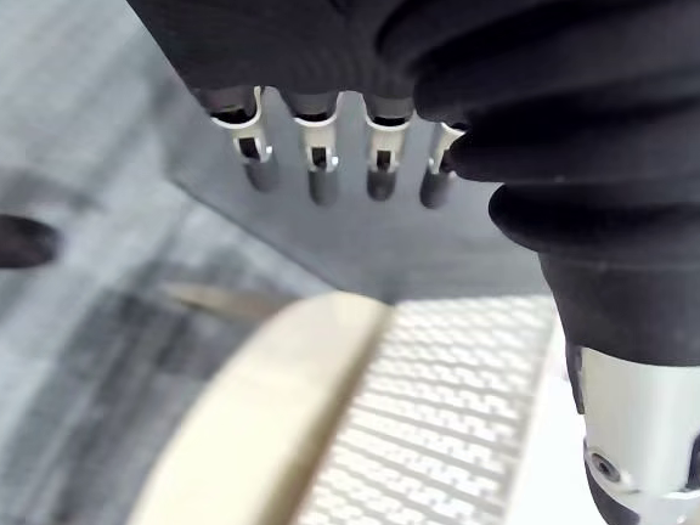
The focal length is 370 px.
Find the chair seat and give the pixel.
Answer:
(253, 430)

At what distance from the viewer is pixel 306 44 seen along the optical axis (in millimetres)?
71

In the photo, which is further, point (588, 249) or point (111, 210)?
point (111, 210)

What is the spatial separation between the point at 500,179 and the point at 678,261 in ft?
0.083

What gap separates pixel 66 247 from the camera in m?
0.489

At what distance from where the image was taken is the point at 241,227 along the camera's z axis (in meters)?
0.659

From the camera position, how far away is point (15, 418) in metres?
0.442

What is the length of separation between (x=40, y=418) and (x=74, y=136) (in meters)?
0.374

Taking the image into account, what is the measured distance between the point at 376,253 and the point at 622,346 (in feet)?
1.652

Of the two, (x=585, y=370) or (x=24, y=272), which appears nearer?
(x=585, y=370)

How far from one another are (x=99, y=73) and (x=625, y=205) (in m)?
0.671

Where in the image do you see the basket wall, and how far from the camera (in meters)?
(434, 430), 0.189 meters

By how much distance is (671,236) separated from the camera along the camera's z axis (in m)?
0.045

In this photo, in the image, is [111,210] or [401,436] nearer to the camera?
[401,436]

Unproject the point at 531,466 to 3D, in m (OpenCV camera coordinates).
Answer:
(0.077, 0.086, 0.155)

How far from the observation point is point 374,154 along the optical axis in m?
0.140

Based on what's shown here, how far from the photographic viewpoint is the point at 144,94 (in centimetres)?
56.4

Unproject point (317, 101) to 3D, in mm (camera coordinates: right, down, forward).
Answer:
(-9, -45, 103)

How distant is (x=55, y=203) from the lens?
0.485 metres
